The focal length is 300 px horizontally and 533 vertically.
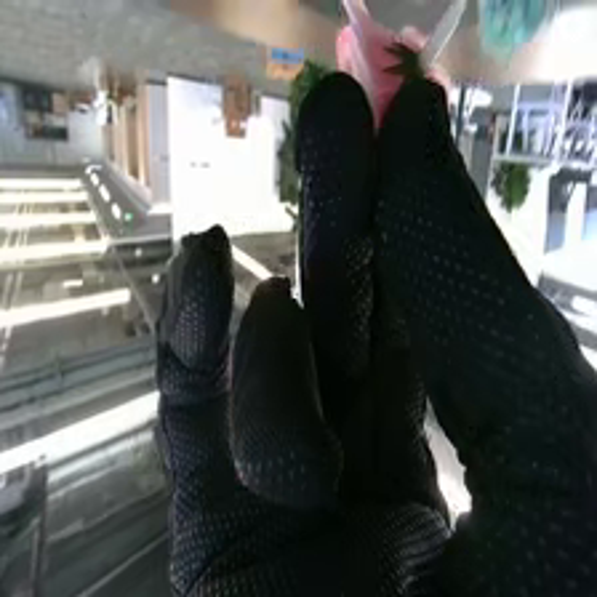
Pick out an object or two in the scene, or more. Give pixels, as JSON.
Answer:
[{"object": "pink flower", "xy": [366, 51]}]

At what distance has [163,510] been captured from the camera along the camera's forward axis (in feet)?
9.275
